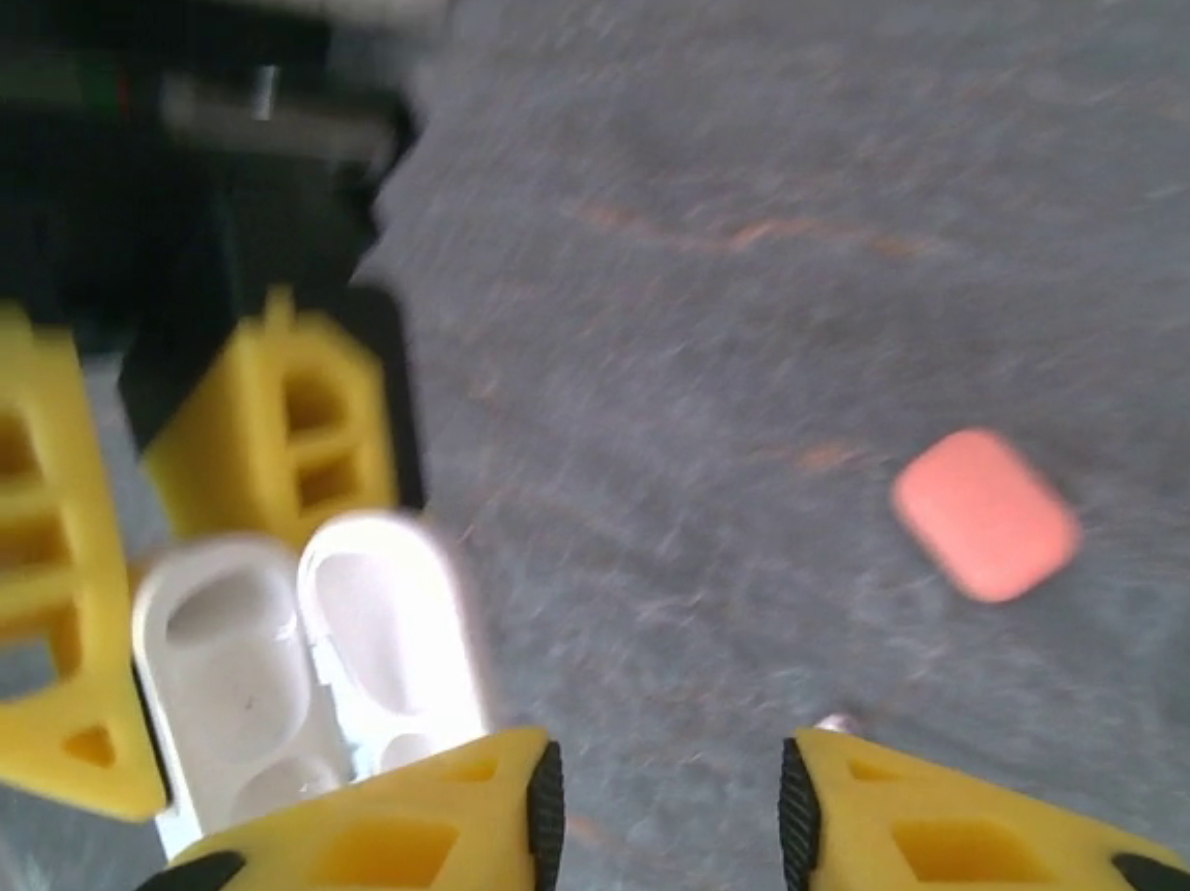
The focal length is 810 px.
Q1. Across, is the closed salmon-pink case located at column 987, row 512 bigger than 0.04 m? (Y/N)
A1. Y

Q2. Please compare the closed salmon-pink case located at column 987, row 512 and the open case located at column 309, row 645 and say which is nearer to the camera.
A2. open case

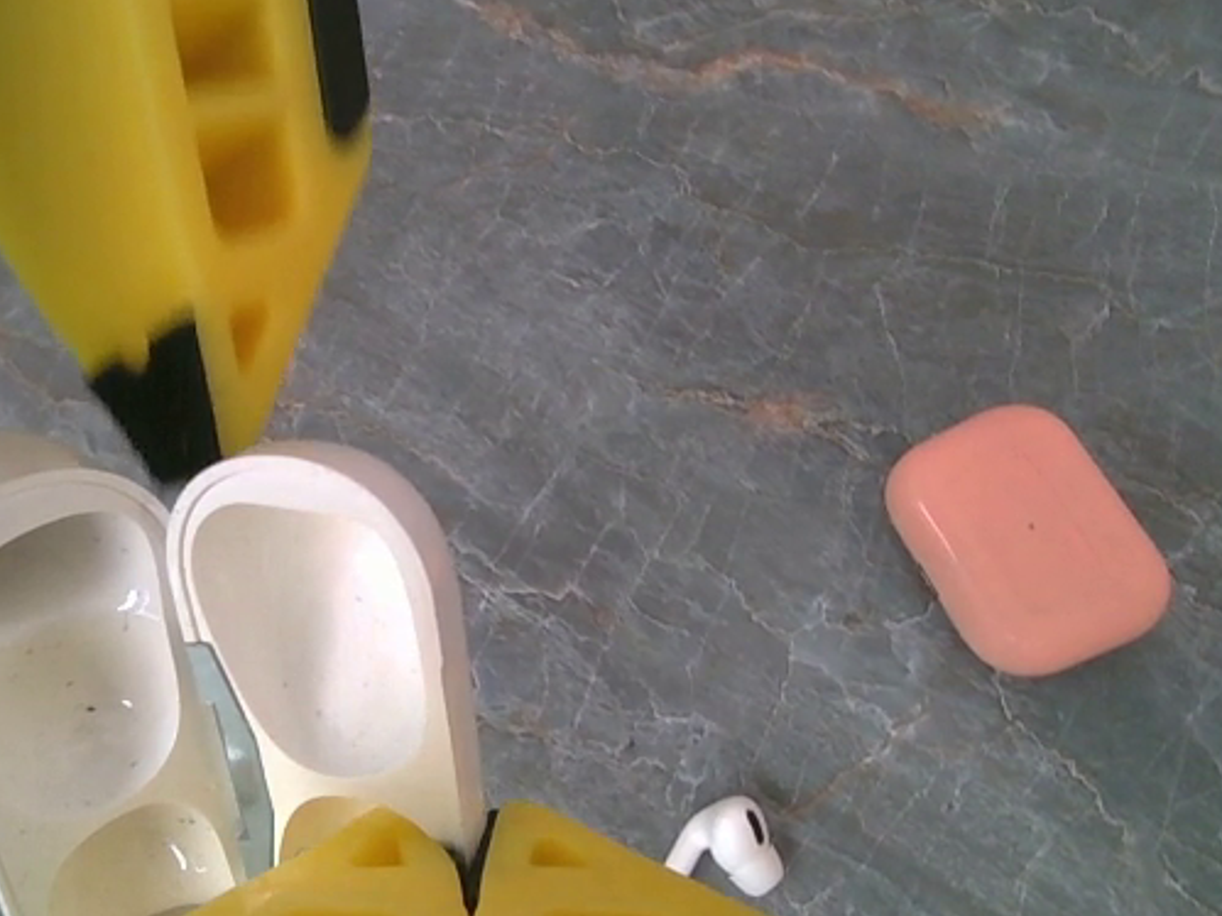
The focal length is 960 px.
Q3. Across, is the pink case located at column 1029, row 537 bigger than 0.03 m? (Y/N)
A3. Y

